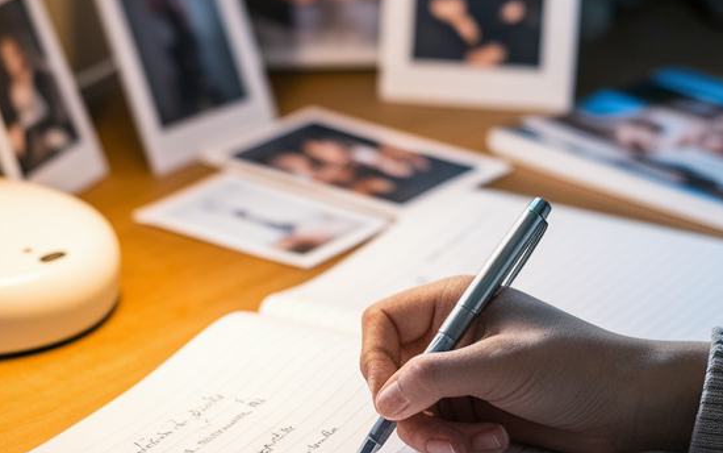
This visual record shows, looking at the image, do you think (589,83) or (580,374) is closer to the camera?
(580,374)

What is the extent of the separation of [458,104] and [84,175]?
0.41 m

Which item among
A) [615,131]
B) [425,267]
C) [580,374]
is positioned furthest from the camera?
[615,131]

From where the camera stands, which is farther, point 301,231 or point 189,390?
point 301,231

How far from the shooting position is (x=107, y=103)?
153cm

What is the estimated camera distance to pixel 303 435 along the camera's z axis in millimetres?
959

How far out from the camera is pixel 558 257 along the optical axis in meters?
1.22

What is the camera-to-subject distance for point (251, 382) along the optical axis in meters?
1.02

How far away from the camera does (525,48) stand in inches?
62.0

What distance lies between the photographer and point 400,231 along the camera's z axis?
1.26 meters

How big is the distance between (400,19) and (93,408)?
2.31 ft

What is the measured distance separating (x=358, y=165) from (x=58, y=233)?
1.18 feet

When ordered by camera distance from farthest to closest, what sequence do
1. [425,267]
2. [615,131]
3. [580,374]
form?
[615,131] > [425,267] > [580,374]

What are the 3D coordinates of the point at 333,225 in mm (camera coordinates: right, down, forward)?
(-24, -1, 1301)

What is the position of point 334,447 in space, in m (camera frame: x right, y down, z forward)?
(-0.02, 0.13, 0.95)

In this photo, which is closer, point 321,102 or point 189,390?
point 189,390

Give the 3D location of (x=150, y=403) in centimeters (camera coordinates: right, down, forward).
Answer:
(-13, 11, 99)

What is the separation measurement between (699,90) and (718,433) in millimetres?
730

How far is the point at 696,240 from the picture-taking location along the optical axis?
1.27 m

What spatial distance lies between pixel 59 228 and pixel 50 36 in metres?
0.27

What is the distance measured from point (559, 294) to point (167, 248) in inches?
12.5

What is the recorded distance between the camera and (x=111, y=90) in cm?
156

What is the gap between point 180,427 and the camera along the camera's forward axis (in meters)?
0.96
